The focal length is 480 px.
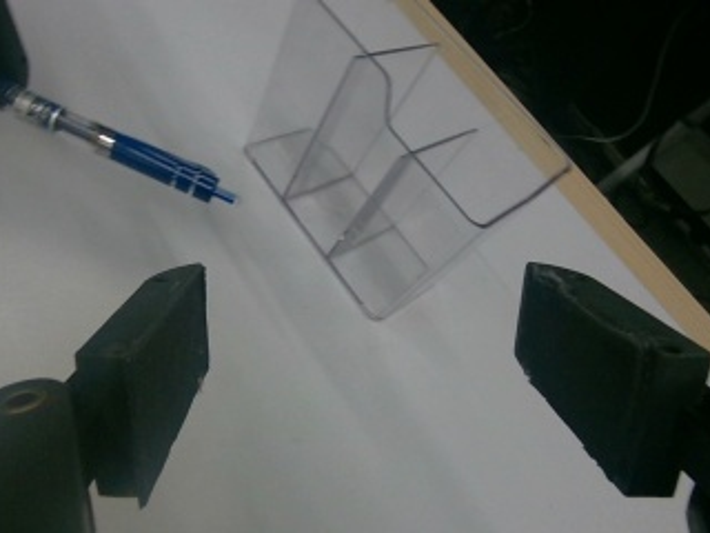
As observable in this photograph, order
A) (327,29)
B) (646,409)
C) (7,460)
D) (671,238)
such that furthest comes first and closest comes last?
(671,238), (327,29), (646,409), (7,460)

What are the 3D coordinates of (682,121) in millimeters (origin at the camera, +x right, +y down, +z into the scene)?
(883, -395, 1369)

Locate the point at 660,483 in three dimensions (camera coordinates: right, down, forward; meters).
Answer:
(0.044, 0.031, 0.072)

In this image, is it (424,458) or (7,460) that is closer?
(7,460)

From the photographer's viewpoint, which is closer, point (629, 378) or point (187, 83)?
point (629, 378)

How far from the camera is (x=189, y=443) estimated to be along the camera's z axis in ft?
0.591

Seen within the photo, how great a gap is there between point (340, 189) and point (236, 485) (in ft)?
0.436

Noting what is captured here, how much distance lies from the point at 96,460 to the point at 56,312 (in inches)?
5.70

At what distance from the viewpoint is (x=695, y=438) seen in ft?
0.222

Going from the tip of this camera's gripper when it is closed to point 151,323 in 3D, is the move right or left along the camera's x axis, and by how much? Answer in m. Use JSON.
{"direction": "left", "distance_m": 0.031}

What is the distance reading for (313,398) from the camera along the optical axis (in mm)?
213

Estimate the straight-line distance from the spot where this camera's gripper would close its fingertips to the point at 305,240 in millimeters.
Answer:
148

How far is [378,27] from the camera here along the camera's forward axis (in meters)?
0.415

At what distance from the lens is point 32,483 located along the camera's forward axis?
0.045 m

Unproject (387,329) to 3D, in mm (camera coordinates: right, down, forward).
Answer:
(16, 33, 251)

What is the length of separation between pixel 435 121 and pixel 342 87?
63 mm

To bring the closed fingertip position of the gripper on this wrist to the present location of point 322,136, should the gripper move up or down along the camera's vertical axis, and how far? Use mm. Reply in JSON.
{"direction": "up", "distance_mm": 66}

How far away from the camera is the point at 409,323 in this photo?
0.849 ft

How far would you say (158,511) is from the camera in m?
0.164

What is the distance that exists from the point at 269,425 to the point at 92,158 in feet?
0.500

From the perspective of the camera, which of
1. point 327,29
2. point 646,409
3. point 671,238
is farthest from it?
point 671,238

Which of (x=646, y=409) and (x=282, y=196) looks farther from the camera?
(x=282, y=196)

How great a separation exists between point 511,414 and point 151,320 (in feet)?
0.746

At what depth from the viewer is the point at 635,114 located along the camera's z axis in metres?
1.588

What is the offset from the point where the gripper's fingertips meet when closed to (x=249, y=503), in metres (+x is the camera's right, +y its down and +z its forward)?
(-0.040, 0.083, 0.067)

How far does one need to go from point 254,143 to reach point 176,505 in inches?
7.10

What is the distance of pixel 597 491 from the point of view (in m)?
0.256
